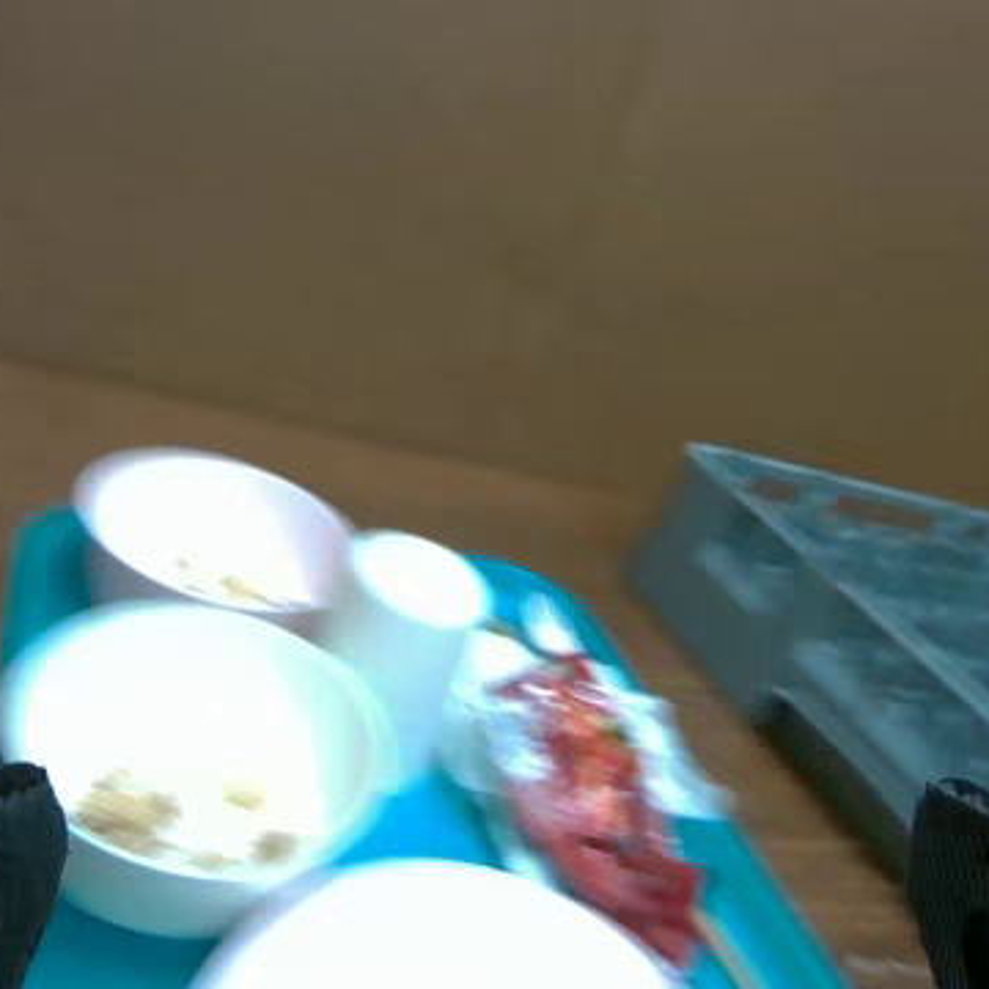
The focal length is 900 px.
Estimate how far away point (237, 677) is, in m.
0.326
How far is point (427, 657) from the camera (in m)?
0.333
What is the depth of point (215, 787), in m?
0.305
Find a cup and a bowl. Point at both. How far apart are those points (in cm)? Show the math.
Cup: at (416, 600), depth ≈ 33.3 cm
Bowl: at (160, 688), depth ≈ 31.3 cm
Difference across the image ≈ 9.3 cm
Depth difference = 33.3 − 31.3 = 2.0 cm
Distance = √(difference across the image² + depth difference²) = √(9.3² + 2.0²) = 9.5 cm
